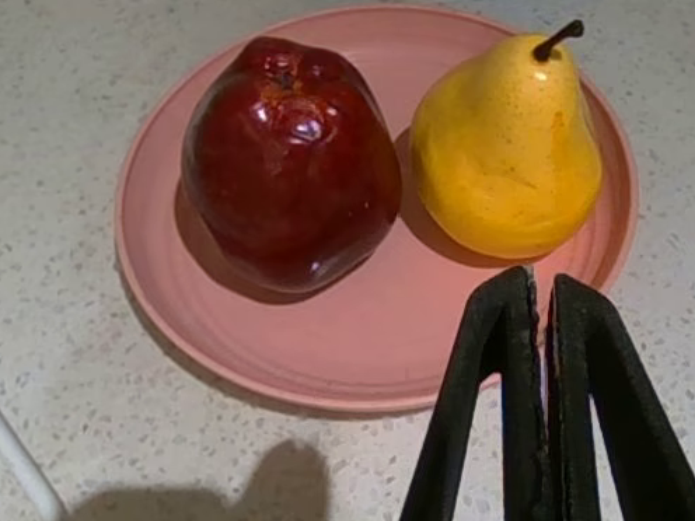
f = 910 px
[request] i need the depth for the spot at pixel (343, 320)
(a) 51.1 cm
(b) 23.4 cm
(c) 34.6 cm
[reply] c
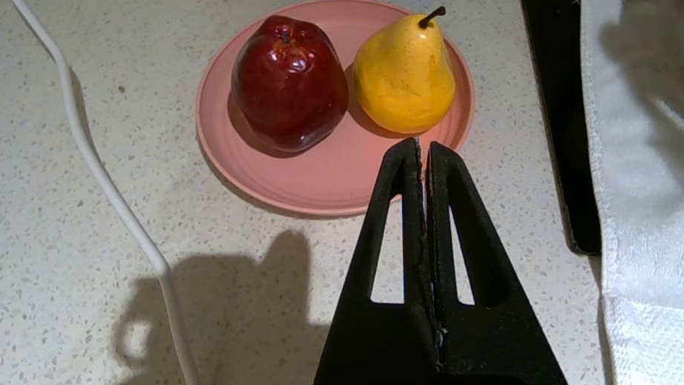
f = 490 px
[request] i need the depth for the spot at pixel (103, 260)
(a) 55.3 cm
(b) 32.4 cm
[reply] b
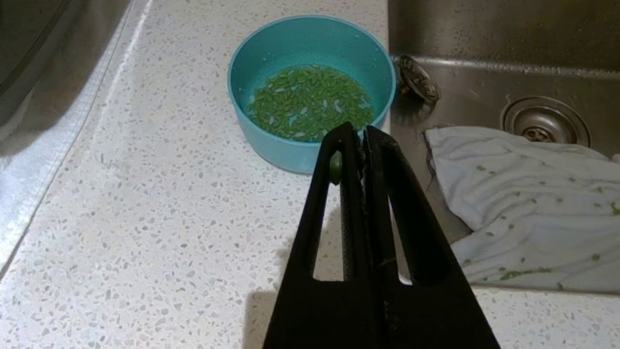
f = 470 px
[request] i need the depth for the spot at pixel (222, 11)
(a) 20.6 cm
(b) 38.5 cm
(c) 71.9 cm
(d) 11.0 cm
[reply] b
